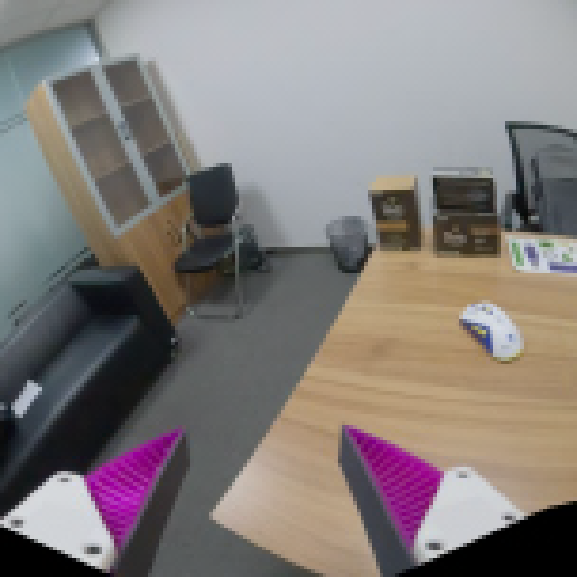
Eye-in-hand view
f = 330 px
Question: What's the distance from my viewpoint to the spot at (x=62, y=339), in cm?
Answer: About 162.8 centimetres.

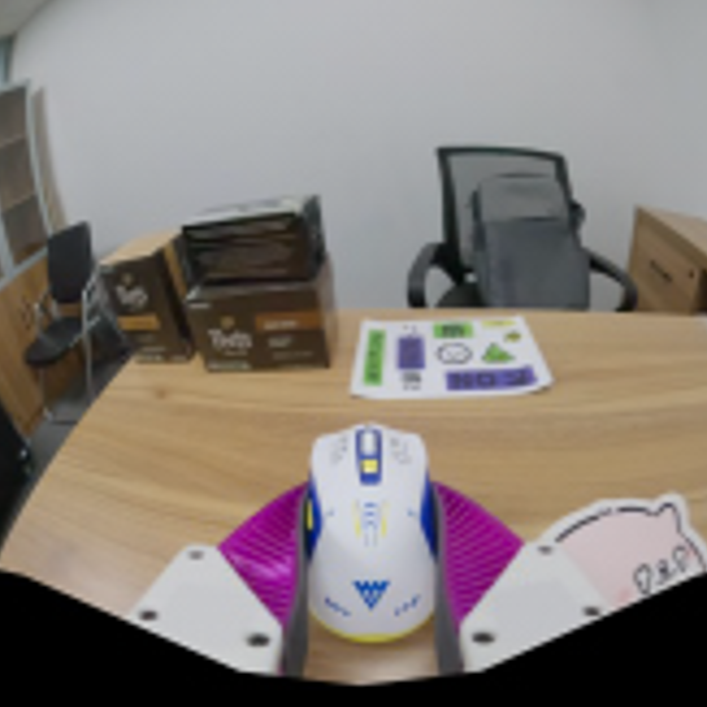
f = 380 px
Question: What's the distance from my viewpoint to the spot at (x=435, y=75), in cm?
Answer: About 113.1 centimetres.

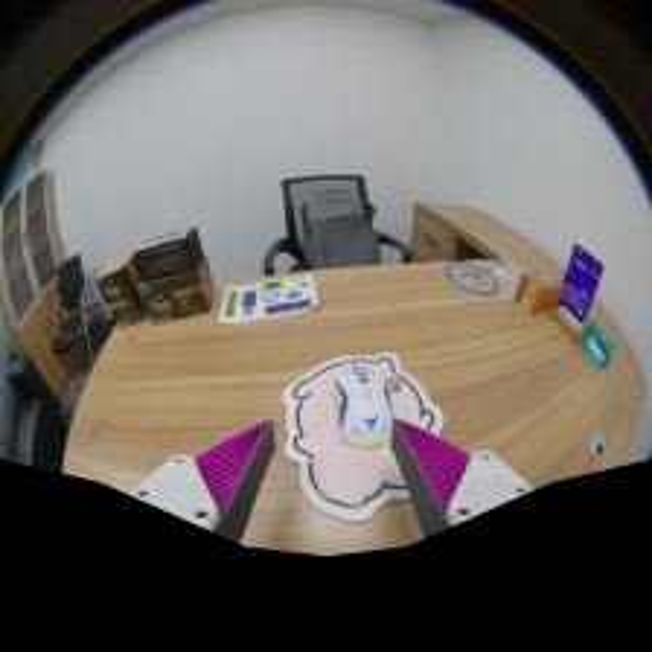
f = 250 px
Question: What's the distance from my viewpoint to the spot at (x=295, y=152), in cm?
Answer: About 129.5 centimetres.

